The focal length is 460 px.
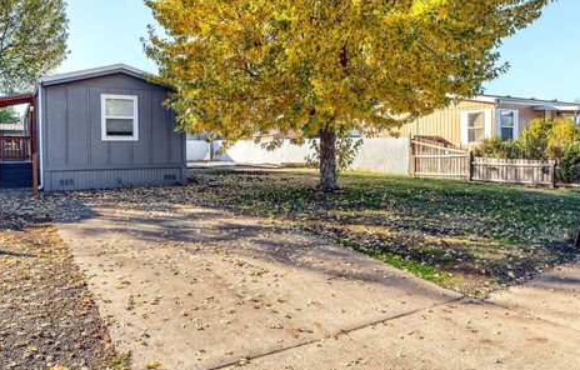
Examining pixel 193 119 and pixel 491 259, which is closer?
pixel 491 259

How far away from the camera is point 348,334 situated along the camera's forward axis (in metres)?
3.97

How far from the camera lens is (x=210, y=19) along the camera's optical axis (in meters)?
9.83

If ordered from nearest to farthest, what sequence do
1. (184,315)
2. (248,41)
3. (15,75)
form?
(184,315) < (248,41) < (15,75)

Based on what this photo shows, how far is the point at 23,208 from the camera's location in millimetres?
9578

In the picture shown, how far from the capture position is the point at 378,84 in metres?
8.92

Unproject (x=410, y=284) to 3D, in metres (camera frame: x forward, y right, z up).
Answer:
(5.24, 1.34, -1.10)

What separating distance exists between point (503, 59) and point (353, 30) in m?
3.91

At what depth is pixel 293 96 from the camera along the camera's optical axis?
9.81 m

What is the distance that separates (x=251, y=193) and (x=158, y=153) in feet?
12.0

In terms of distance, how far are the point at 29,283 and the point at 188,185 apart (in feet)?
30.8

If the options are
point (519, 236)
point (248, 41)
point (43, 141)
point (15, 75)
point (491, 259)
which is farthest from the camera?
point (15, 75)

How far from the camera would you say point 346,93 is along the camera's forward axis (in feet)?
28.5

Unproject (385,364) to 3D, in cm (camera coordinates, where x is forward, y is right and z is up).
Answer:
(347, 70, -132)

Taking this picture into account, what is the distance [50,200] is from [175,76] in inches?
167

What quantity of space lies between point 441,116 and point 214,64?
1481cm

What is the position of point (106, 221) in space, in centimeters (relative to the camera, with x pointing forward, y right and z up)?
(816, -332, -66)

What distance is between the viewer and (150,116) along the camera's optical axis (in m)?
13.7

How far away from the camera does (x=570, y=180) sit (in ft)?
47.1

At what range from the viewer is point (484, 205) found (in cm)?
1054

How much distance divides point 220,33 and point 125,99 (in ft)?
16.6

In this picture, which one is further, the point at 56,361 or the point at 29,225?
the point at 29,225

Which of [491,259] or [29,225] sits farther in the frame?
[29,225]
